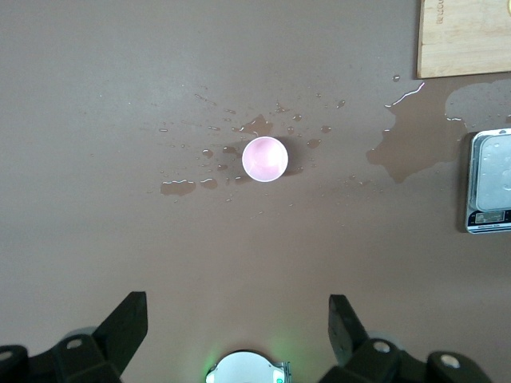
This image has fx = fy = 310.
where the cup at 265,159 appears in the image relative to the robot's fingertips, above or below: above
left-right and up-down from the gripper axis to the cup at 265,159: 2.3 centimetres to the right, then 9.1 centimetres up
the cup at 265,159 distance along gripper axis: 40.2 centimetres
